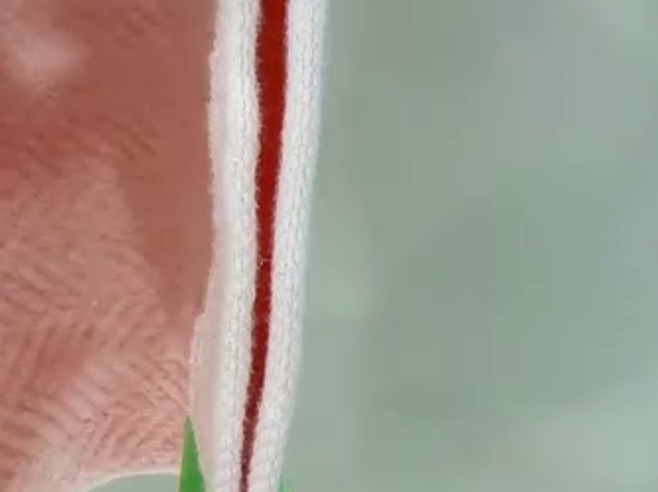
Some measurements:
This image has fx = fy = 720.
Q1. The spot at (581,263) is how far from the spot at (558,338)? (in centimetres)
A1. 5.3cm

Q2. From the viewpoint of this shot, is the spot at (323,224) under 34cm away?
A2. No

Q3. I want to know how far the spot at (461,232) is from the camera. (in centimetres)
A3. 46.1cm

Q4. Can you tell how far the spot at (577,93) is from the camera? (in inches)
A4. 17.4in

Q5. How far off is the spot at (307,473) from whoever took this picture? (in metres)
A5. 0.494m

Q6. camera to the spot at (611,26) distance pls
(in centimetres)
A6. 43.4cm

